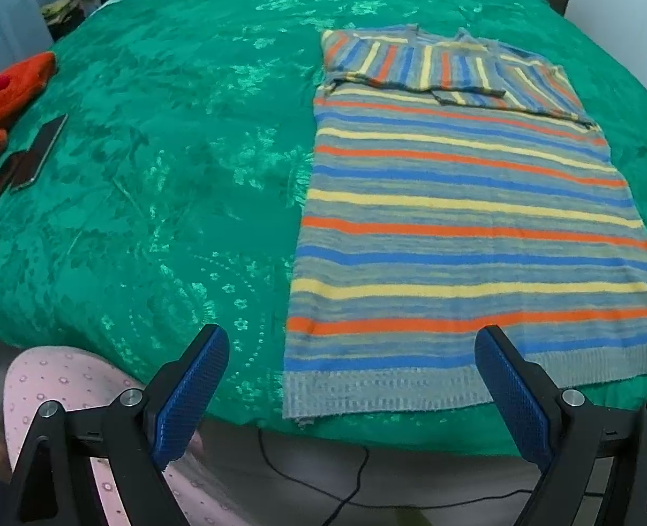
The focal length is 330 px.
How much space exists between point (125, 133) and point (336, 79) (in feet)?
0.895

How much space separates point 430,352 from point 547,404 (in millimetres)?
141

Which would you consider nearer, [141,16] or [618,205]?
[618,205]

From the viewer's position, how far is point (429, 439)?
18.2cm

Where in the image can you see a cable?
[322,491]

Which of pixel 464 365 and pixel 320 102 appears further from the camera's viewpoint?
pixel 320 102

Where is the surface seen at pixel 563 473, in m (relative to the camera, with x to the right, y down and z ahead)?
(0.046, 0.044, 0.043)

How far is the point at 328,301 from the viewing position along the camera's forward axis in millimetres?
221

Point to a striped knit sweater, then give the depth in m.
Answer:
(467, 225), 0.247 m

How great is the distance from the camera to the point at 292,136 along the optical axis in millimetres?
311

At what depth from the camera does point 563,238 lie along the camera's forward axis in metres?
0.235

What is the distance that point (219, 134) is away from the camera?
31.8 cm

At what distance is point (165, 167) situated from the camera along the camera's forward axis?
29.8cm

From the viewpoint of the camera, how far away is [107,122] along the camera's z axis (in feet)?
1.169

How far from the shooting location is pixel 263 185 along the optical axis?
0.279m

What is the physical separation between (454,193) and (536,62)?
0.371m

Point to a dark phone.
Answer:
(40,149)

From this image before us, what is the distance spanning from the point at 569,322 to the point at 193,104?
0.453m

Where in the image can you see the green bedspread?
[150, 161]

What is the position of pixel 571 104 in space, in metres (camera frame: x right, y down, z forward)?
(0.355, -0.223, 0.336)

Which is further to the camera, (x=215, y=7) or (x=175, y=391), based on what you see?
(x=215, y=7)
